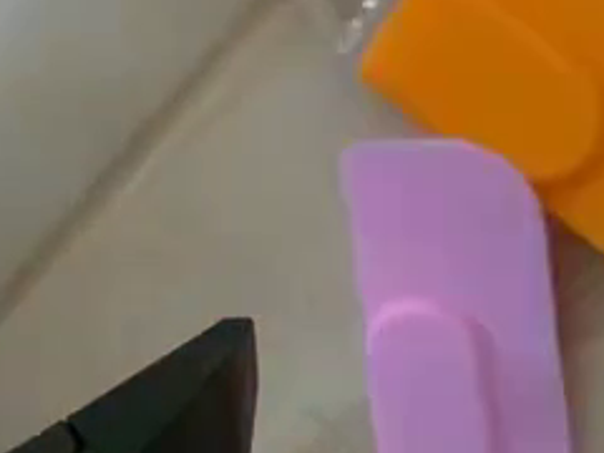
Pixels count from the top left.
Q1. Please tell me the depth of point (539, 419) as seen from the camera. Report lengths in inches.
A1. That's 5.2 inches.

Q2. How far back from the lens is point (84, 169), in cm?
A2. 15.4 centimetres, roughly.

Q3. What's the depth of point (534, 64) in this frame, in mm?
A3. 111 millimetres or so.

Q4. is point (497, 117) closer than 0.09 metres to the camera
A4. no

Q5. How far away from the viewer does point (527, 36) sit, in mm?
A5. About 111 millimetres from the camera.

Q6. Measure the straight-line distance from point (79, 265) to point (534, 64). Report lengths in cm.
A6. I'd say 9.5 centimetres.

